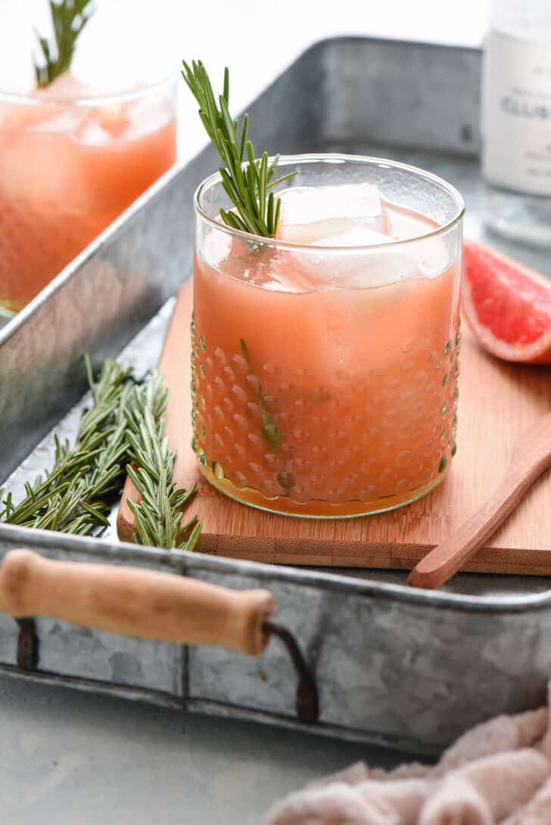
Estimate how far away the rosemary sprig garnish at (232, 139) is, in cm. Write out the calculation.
Endpoints: (225, 68), (271, 239)
Physical size ≈ 5.6 cm
Size in the image = sqrt((271 - 225)^2 + (239 - 68)^2) = 177 px
Focal length ≈ 2000 px
Depth = focal length * physical size / size in the image = 2000 * 5.6 / 177 = 63.3 cm
